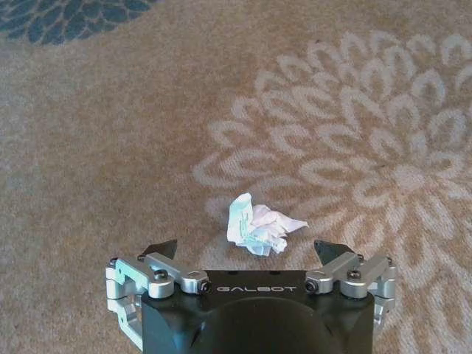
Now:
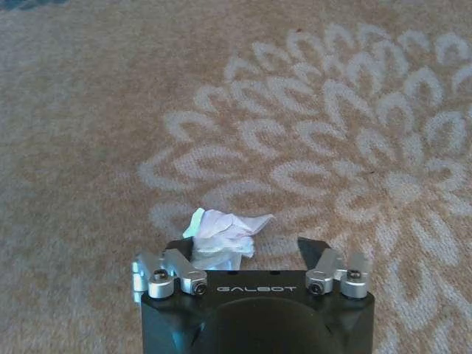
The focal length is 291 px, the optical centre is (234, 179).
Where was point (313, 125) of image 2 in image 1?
[332, 127]
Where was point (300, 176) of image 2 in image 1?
[323, 171]
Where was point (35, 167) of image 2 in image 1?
[112, 173]
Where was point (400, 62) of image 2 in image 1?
[408, 65]
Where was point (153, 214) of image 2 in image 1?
[207, 206]
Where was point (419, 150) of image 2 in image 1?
[423, 144]
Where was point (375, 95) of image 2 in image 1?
[386, 98]
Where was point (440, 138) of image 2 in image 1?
[443, 133]
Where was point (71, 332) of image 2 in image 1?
hidden
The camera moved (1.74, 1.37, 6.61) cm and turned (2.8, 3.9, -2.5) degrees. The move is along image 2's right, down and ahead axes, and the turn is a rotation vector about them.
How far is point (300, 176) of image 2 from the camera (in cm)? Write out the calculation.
Same point in image 1: (323, 171)
Lens distortion: small
Without the rotation = (323, 171) rotated by (-2.8, -3.9, 2.5) degrees = (302, 189)
Disparity in y = 189 - 176 = 13 px
Pixels from centre = 189 - 179 = 10 px
Depth = (focal length * move down - pixels from centre * move ahead) / disparity = (291 * 1.37 - 10 * 6.61) / 13 = (398.67 - 66.1) / 13 = 332.57 / 13 = 25.6 cm
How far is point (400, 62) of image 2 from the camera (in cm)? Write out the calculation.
Same point in image 1: (408, 65)
Lens distortion: small
Without the rotation = (408, 65) rotated by (-2.8, -3.9, 2.5) degrees = (384, 92)
Disparity in y = 92 - 62 = 30 px
Pixels from centre = 92 - 179 = -87 px
Depth = (focal length * move down - pixels from centre * move ahead) / disparity = (291 * 1.37 - (-87) * 6.61) / 30 = (398.67 - (-575.07)) / 30 = 973.74 / 30 = 32.5 cm
